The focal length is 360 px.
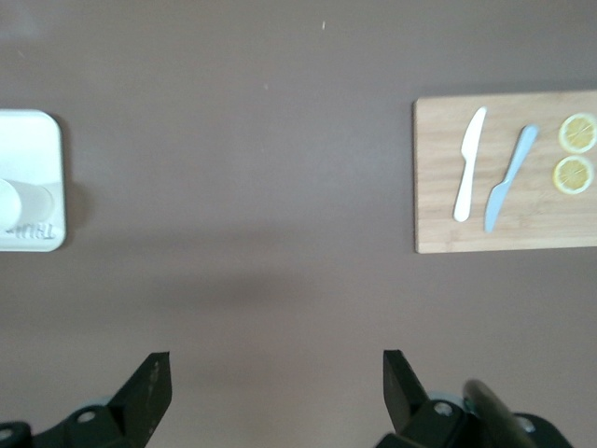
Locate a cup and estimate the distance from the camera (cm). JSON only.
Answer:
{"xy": [19, 201], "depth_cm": 53.1}

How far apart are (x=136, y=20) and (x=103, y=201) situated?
0.28m

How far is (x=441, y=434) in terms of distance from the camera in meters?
0.09

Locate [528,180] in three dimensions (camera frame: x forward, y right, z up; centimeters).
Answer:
(55.6, 35.4, 7.0)

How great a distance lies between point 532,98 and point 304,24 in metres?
0.36

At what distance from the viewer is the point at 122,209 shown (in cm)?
57.6

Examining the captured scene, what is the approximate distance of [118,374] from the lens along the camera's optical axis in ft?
1.98

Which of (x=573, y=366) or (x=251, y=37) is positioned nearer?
(x=251, y=37)

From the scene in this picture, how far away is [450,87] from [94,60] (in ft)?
1.81

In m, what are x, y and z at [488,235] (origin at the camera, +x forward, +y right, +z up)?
(0.564, 0.295, -0.016)

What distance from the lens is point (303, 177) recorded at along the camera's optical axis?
0.57m

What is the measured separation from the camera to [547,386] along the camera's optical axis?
0.60 meters

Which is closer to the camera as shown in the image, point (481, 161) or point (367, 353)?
point (481, 161)

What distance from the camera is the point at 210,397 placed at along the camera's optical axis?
606mm

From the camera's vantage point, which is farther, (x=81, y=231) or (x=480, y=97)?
(x=81, y=231)

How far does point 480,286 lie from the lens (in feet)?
1.91

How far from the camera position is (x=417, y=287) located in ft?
1.92

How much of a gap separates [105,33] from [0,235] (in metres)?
0.36
